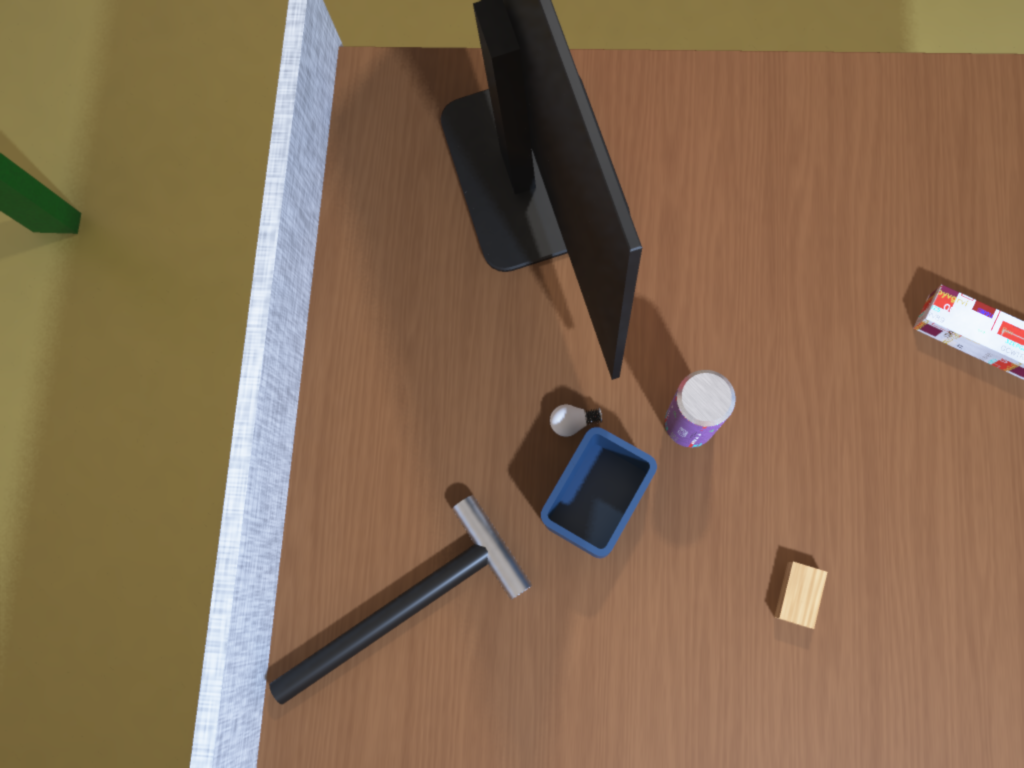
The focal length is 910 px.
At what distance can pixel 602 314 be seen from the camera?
78.6cm

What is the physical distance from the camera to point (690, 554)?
0.928 metres

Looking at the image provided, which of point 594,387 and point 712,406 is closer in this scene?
point 712,406

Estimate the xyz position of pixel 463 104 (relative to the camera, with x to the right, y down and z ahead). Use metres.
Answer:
(-0.056, -0.323, 1.048)

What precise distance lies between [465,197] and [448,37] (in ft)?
4.023

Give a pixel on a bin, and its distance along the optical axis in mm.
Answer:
[598,492], 946 mm

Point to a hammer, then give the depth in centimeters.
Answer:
[413,600], 91.4 centimeters

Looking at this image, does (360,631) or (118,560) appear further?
(118,560)

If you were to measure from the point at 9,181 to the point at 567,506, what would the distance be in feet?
4.805

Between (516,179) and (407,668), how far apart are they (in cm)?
52.7

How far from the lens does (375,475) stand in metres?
0.971

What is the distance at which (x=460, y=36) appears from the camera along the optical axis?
2093 millimetres

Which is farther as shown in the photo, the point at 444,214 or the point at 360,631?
the point at 444,214

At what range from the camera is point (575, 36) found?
6.793 ft

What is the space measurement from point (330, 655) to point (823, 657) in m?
0.490

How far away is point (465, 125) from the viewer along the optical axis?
1.042m

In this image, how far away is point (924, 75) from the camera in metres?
1.024

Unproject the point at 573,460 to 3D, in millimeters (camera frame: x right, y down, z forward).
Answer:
(60, 75, 887)

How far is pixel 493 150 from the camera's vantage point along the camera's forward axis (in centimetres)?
103.3
